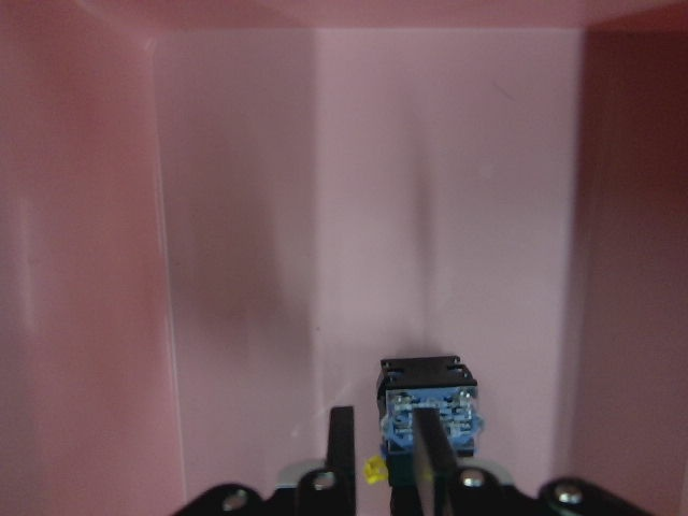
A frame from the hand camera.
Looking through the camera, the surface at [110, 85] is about 15.4cm away.
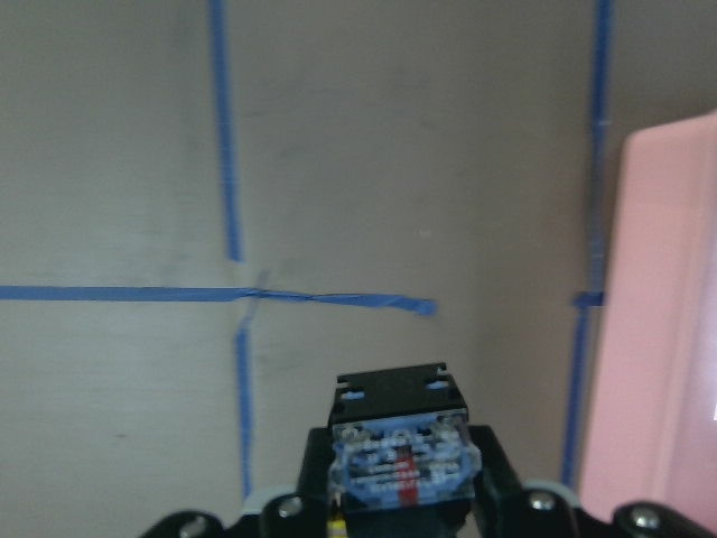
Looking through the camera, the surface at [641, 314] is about 30.5cm away.
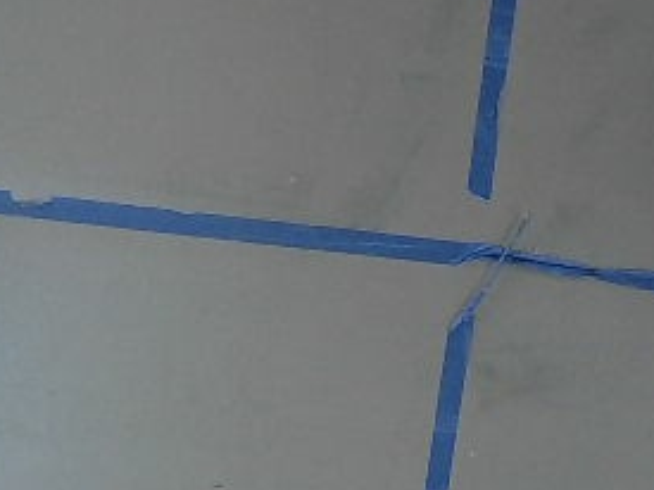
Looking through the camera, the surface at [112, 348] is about 45.0cm away.
